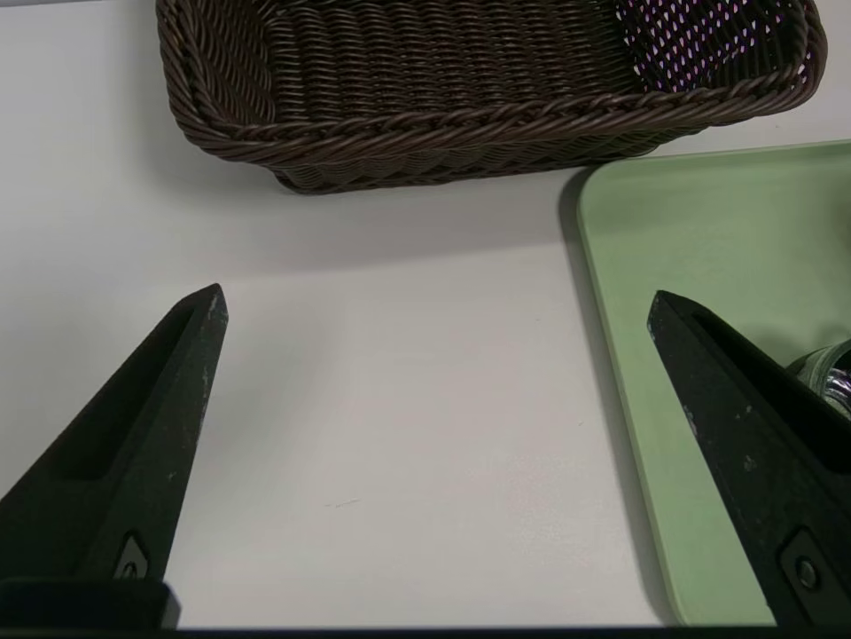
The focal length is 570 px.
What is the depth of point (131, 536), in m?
0.08
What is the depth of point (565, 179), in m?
0.35
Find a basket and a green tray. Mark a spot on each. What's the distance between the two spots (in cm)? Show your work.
Basket: pixel (359, 94), depth ≈ 35.3 cm
Green tray: pixel (741, 229), depth ≈ 33.9 cm
Gap in the image plane ≈ 24.4 cm
Depth gap = 35.3 - 33.9 = 1.4 cm
Total distance = √(gap in the image plane² + depth gap²) = √(24.4² + 1.4²) = 24.4 cm
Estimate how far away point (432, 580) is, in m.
0.28
